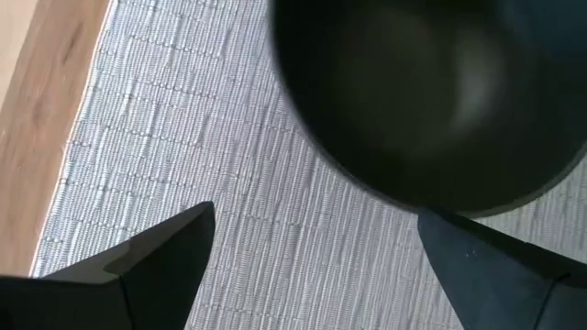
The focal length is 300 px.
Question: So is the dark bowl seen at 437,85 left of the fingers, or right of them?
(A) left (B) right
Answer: (B) right

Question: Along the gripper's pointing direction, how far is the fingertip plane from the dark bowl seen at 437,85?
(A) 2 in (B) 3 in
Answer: (B) 3 in

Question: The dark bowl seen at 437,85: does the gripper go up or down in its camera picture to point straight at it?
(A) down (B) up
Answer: (B) up

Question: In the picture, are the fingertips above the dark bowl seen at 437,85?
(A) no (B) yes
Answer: (A) no

